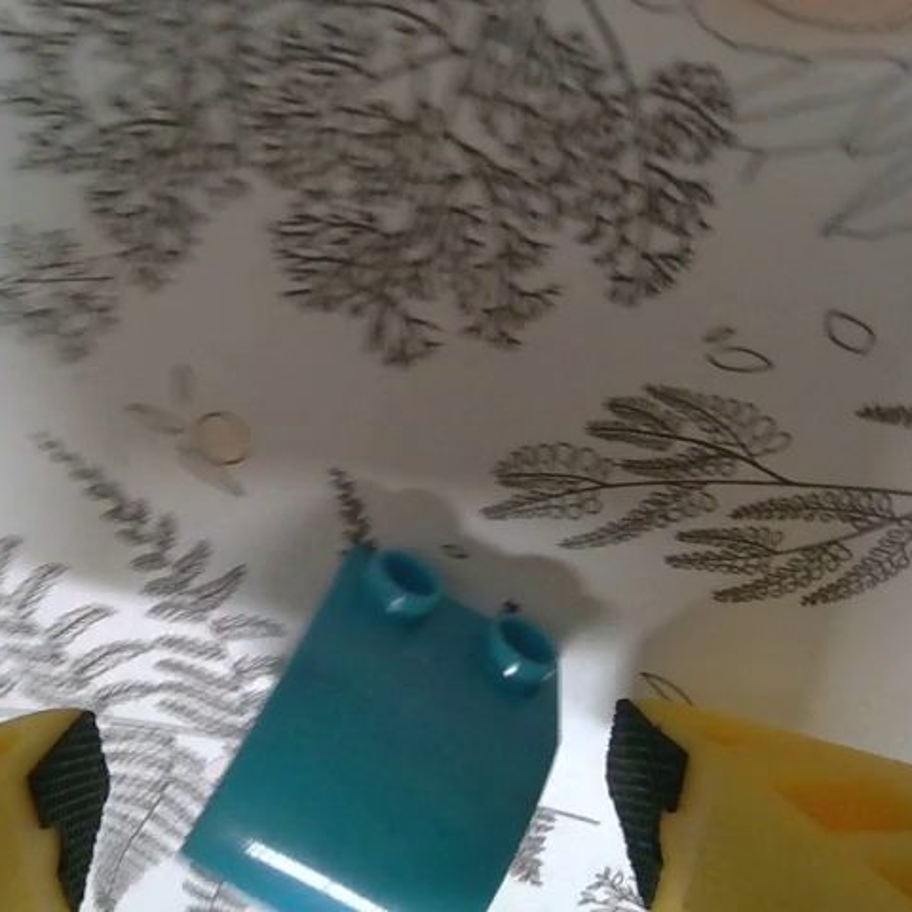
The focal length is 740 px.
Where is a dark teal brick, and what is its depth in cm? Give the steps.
Position in the image: (390, 751)
Edges: (272, 693), (523, 835)
Span in pixels = sqrt((523 - 272)**2 + (835 - 693)**2) = 288 px
Actual span ~ 3.2 cm
Depth = focal length * actual span / span in pixels = 740 * 3.2 / 288 = 8.2 cm
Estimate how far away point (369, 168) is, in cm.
8.1
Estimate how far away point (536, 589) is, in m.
0.094
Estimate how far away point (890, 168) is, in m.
0.069
